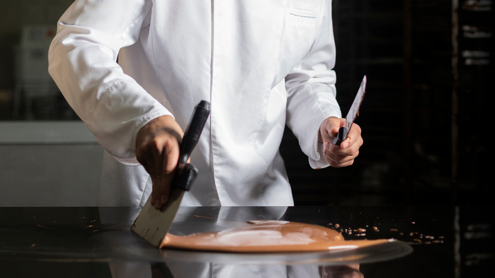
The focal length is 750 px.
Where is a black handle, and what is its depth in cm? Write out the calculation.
Position in the image: (190, 145)
Edges: (179, 188), (202, 100)
Size in the image = sqrt((202 - 179)^2 + (188 - 100)^2) = 91 px
Physical size: about 14.8 cm
Depth = focal length * physical size / size in the image = 750 * 14.8 / 91 = 122.0 cm
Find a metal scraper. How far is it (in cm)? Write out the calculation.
Position in the image: (180, 184)
Edges: (148, 241), (208, 103)
Size in the image = sqrt((208 - 148)^2 + (241 - 103)^2) = 150 px
Physical size: about 25.0 cm
Depth = focal length * physical size / size in the image = 750 * 25.0 / 150 = 125.0 cm
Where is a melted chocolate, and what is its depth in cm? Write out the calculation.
Position in the image: (266, 239)
Edges: (164, 239), (384, 239)
Size in the image = 384 - 164 = 220 px
Physical size: about 37.8 cm
Depth = focal length * physical size / size in the image = 750 * 37.8 / 220 = 128.9 cm
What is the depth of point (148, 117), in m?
1.327
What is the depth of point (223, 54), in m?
1.631
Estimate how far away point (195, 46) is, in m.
1.607
